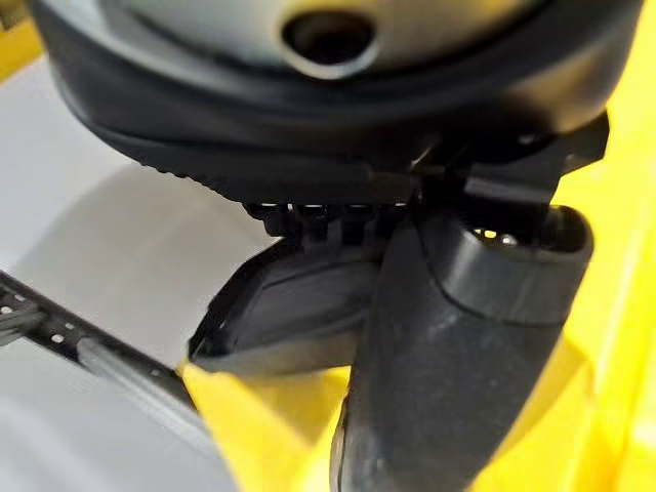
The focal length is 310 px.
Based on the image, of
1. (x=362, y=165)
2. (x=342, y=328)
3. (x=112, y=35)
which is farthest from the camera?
(x=342, y=328)

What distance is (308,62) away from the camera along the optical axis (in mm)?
51

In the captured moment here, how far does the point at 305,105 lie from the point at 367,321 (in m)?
0.054

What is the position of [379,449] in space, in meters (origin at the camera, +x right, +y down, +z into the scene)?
(0.009, 0.049, 0.080)

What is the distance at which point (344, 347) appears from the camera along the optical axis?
95 millimetres

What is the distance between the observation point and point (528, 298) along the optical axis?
0.061 m

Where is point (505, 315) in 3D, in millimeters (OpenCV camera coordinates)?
(33, 11, 63)

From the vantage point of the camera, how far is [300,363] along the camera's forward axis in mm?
105

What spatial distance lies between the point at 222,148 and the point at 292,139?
0.048 ft

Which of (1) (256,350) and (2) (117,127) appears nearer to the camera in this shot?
(2) (117,127)

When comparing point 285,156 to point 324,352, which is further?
point 324,352

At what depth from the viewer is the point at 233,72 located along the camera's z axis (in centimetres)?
5.1

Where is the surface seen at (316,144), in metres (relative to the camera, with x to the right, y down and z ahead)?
(-0.005, -0.023, 0.062)

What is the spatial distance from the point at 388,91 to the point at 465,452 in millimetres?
81

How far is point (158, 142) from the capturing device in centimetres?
6.4

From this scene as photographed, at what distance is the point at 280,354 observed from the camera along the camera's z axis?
0.341ft

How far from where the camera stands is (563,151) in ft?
0.193

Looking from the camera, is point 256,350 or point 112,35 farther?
point 256,350

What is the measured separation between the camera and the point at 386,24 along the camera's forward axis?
0.043 metres

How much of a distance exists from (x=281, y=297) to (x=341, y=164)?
0.049 m

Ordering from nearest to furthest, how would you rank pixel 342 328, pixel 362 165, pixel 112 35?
pixel 112 35, pixel 362 165, pixel 342 328

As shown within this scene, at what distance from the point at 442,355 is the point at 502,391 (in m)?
0.015
